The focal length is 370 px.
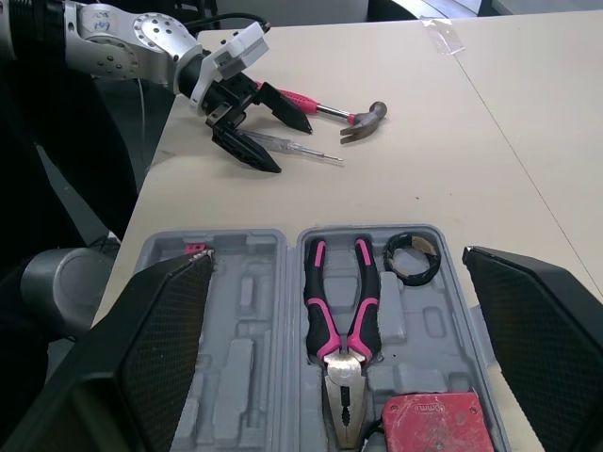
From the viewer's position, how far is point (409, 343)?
25.2 cm

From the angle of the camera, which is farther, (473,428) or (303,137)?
(303,137)

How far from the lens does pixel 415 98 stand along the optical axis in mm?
475

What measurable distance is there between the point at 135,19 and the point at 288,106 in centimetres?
17.7

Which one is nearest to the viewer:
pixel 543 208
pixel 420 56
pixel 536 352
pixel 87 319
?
pixel 536 352

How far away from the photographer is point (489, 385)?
0.732ft

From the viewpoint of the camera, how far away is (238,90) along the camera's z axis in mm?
385

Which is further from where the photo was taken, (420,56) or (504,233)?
(420,56)

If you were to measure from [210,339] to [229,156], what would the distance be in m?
0.217

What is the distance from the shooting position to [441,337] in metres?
0.253

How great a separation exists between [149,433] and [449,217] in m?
0.320

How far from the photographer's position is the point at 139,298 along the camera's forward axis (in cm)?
6.7

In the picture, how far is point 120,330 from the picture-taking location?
61 millimetres

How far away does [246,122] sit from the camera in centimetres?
45.2

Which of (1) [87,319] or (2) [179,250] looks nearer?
(2) [179,250]

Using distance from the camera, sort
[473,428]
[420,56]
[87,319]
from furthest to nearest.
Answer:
[420,56], [87,319], [473,428]

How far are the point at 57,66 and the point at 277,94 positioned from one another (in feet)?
0.725

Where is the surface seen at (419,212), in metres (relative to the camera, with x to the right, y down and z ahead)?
(0.106, -0.014, 0.342)

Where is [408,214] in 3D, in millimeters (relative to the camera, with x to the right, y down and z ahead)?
(95, -12, 342)

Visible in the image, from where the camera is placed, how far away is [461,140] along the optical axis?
0.414m

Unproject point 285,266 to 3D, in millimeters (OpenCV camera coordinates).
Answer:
(-16, 30, 288)

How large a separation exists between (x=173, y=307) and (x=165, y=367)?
0.037 ft

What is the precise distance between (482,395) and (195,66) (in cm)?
38.3
